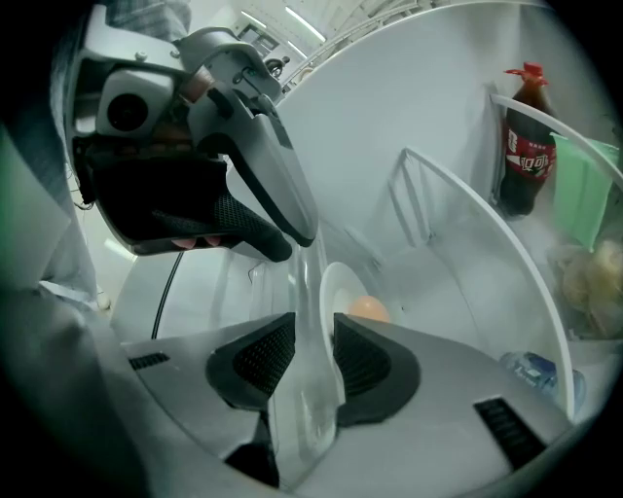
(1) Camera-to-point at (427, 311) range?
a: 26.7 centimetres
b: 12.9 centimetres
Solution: a: 26.7 centimetres
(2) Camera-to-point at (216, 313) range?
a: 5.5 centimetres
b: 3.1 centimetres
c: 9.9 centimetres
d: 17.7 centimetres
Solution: d: 17.7 centimetres
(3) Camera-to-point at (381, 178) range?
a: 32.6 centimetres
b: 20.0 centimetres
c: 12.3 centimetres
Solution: b: 20.0 centimetres
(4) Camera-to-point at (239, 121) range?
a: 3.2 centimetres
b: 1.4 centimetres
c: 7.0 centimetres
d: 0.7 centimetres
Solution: c: 7.0 centimetres
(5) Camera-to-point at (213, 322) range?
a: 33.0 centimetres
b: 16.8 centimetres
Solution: b: 16.8 centimetres
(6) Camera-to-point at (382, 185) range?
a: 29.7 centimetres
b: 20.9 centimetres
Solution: b: 20.9 centimetres
